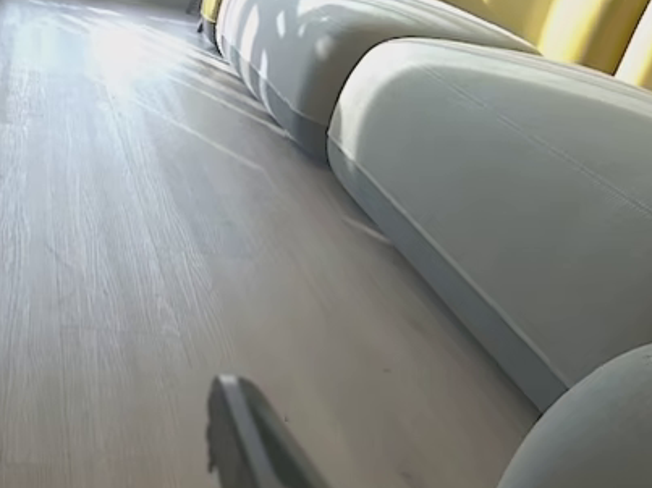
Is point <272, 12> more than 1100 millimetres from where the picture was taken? yes
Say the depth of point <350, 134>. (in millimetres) approximately 1781 millimetres
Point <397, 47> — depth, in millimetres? approximately 1783 millimetres
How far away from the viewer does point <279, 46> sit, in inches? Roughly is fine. approximately 88 inches
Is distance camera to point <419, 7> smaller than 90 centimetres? no
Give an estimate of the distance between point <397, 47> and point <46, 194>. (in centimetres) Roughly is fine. approximately 79 centimetres
